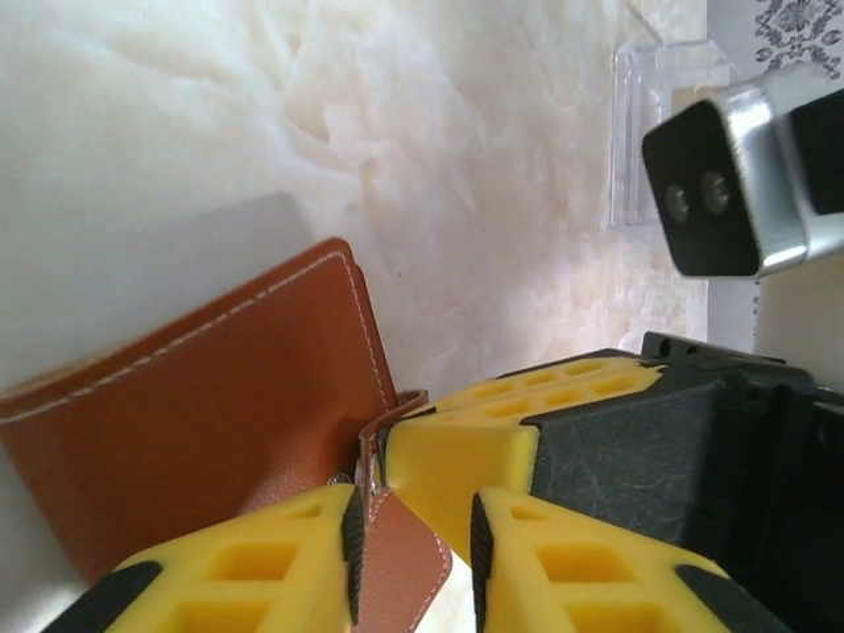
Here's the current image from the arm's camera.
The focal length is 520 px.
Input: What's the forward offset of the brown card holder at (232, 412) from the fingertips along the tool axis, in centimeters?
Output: 1.9 cm
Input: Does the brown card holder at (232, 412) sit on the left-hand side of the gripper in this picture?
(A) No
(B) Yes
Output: (B)
